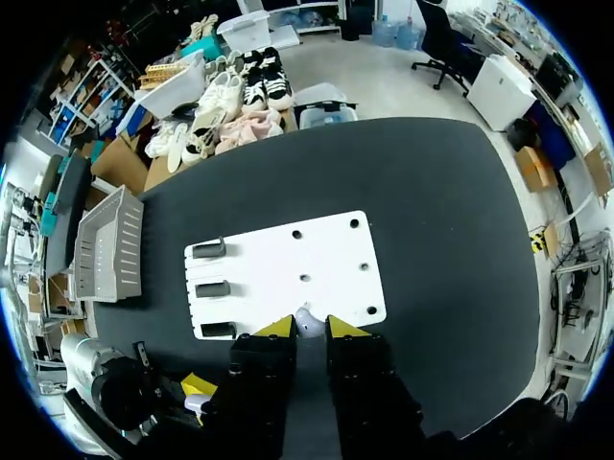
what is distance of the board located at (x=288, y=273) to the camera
27.3 cm
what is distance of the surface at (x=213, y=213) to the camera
31.6 cm
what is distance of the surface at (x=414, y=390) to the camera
22.1 cm
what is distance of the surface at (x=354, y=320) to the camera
25.1 cm
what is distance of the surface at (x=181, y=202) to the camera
33.2 cm
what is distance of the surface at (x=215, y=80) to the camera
61.0 cm
